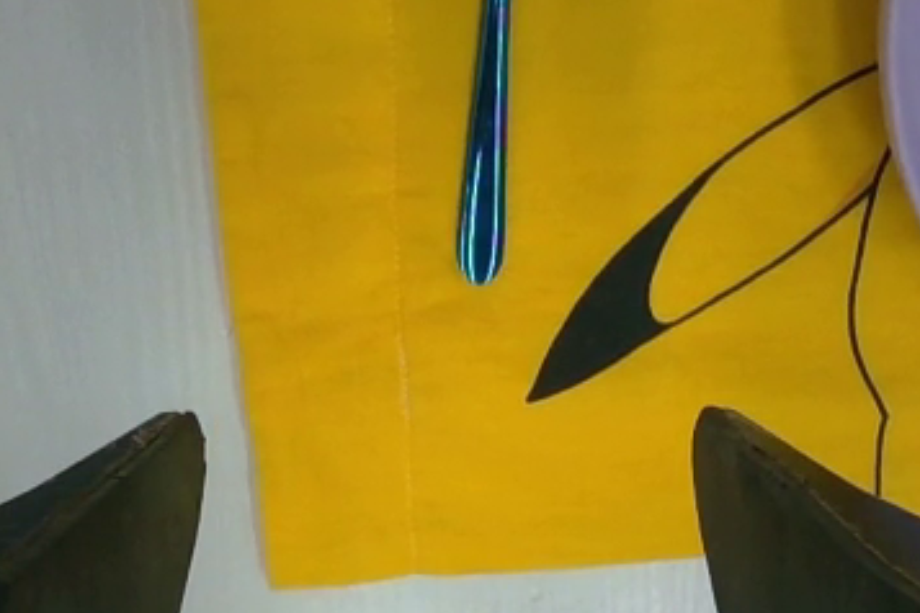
Quick sanity check: is the blue fork closer than 2 in to the end effector tips? Yes or no?
no

